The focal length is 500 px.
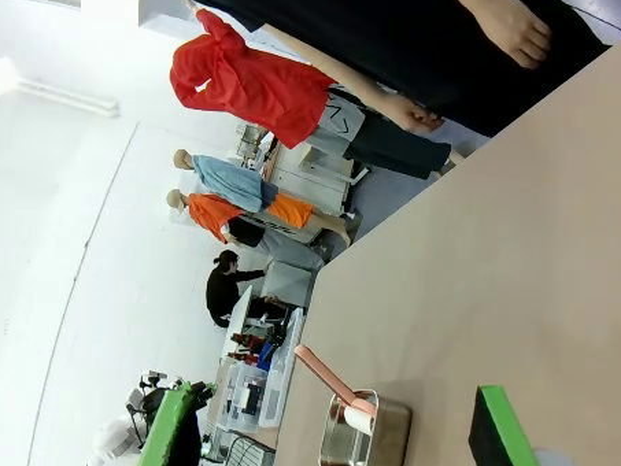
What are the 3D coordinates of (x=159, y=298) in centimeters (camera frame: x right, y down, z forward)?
(-115.2, 48.2, 366.4)

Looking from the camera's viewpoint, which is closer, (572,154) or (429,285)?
(572,154)

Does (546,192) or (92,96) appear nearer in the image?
(546,192)

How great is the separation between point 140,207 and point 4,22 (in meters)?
1.97

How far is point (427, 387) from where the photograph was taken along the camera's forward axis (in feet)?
1.97

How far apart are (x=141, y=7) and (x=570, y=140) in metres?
3.71

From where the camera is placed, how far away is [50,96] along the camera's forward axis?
12.027ft

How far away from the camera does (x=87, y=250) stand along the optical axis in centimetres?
355.3

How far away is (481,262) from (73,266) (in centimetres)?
354.2

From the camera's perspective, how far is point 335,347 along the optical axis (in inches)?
39.17

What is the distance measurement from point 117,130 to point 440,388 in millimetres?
3836

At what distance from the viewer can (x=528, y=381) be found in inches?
16.71

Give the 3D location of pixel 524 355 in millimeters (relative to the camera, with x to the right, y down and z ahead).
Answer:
(208, 118, 444)

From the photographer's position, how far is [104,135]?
3.78 meters

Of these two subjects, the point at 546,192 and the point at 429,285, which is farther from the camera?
the point at 429,285

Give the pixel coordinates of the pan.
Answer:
(365, 436)

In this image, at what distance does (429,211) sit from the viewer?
0.78 m

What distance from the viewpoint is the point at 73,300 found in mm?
3441
